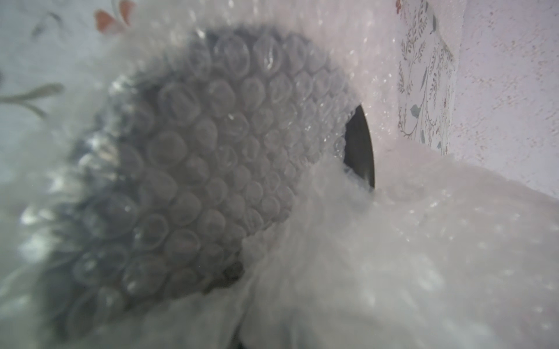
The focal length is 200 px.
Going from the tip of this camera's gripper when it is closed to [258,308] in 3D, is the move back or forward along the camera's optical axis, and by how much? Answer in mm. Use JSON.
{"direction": "back", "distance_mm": 21}

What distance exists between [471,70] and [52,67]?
2.004ft

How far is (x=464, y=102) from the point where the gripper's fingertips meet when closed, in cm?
54.5

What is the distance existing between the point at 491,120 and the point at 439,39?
0.22 metres

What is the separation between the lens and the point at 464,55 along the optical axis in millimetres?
413

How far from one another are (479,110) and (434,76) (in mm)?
206

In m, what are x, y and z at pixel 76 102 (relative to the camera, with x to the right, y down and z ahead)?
(-0.062, -0.020, 0.061)

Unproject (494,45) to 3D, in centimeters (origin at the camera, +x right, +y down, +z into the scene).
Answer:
(42.7, -23.1, 38.3)

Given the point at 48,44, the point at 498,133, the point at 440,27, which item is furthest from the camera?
the point at 498,133

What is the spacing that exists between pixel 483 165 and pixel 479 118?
0.300 ft

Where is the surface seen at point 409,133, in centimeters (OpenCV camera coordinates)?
(16.8, -4.4, 24.7)

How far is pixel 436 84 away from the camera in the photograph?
0.31m

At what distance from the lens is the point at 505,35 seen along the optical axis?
0.37 metres

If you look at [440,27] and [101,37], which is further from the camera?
[440,27]

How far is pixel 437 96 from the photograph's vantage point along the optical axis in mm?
315

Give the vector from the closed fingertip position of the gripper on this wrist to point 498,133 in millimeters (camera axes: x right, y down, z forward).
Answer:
(434, -120, 286)

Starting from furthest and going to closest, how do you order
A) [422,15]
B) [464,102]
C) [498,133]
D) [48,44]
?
[464,102] → [498,133] → [422,15] → [48,44]

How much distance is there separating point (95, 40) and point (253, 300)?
0.329ft

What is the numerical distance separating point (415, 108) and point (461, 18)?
0.29 metres

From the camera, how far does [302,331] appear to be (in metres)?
0.06

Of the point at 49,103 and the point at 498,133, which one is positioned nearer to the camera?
the point at 49,103

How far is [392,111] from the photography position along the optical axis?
20.3cm

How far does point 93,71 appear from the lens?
6.2cm

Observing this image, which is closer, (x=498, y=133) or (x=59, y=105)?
(x=59, y=105)

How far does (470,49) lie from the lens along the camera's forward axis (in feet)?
1.33

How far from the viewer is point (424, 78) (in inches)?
10.51

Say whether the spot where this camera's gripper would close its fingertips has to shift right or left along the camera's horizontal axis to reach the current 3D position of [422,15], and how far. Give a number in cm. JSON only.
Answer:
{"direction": "right", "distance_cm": 18.0}
